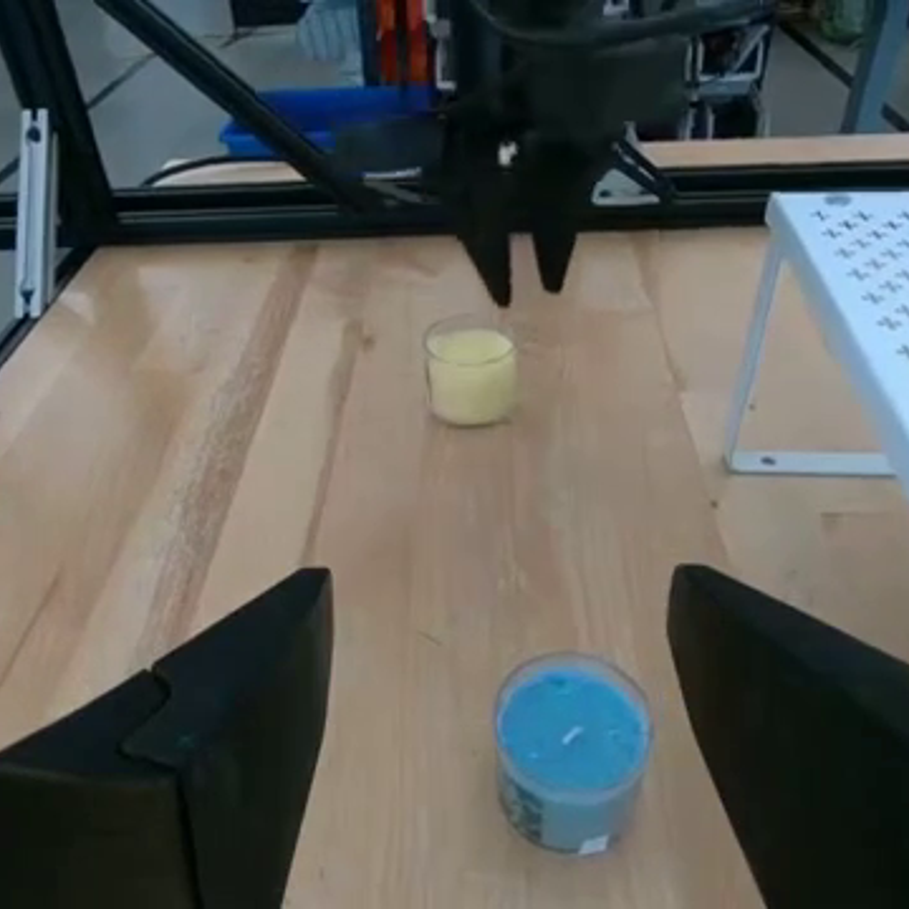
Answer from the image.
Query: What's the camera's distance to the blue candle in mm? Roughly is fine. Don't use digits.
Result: two hundred seventy-one millimetres
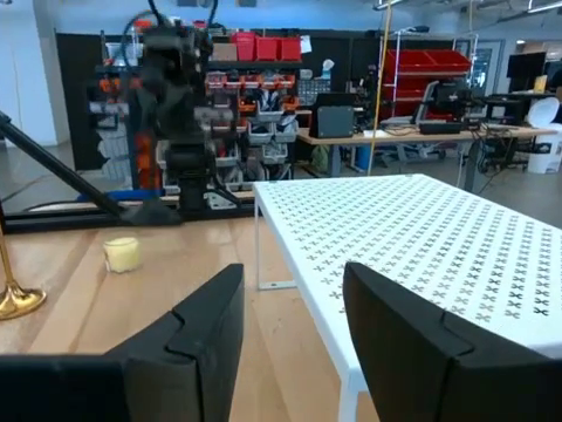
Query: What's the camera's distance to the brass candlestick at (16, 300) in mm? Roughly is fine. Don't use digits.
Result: four hundred forty-eight millimetres
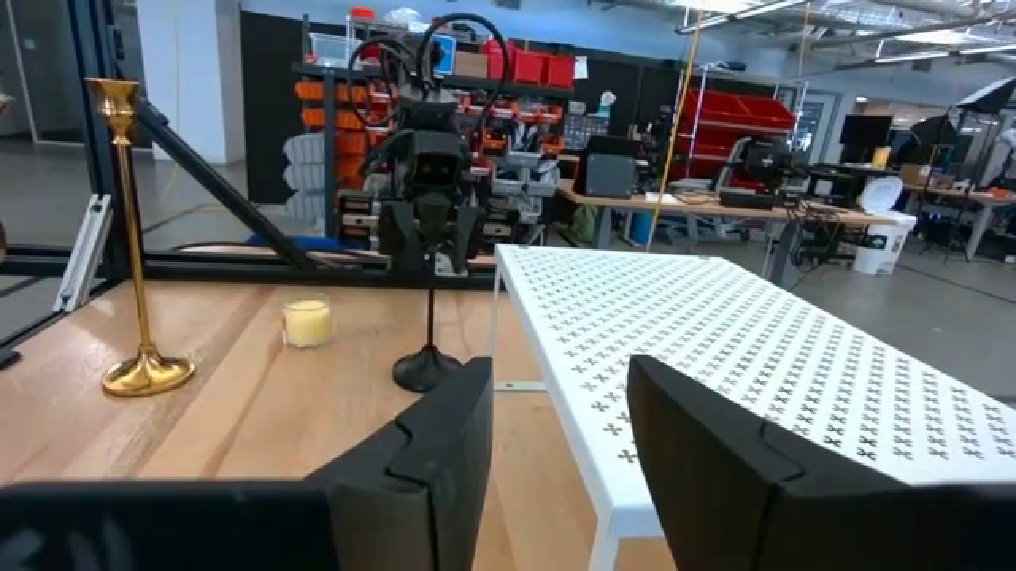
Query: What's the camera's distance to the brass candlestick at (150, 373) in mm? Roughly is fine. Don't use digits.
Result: four hundred thirty-three millimetres
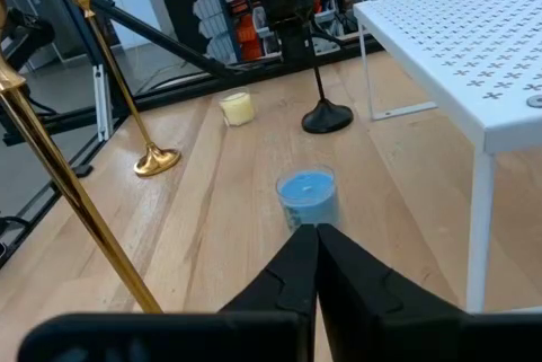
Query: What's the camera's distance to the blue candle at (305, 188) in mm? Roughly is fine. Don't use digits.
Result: three hundred eight millimetres
